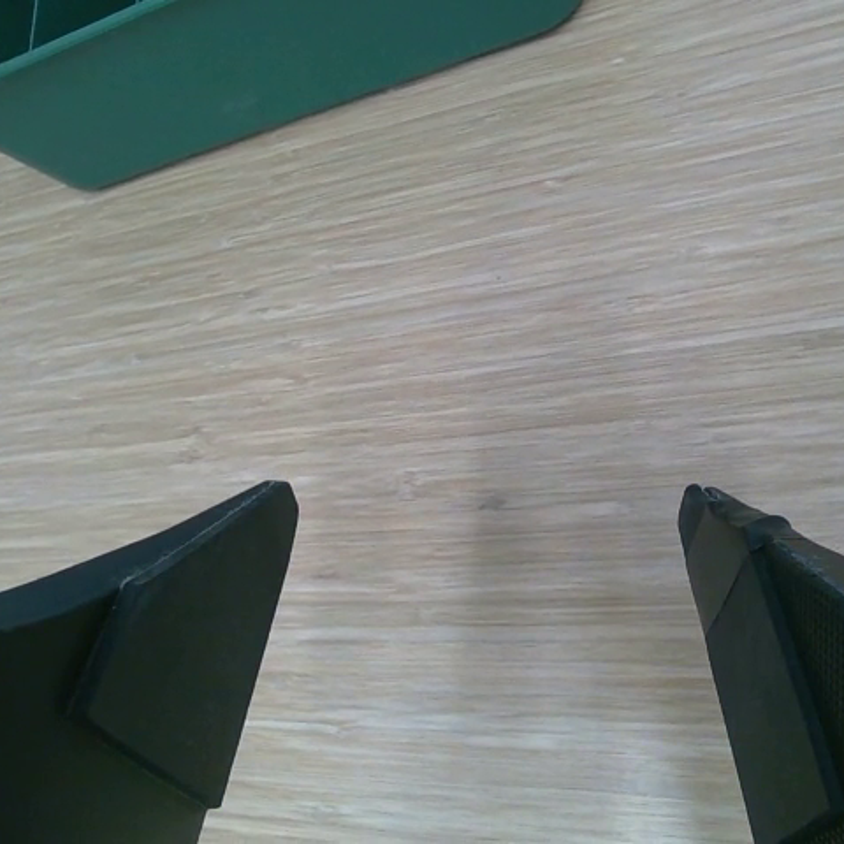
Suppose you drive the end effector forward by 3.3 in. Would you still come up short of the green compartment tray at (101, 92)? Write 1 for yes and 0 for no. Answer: 1
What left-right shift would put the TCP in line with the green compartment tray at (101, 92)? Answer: About 0.16 m to the left, I think.
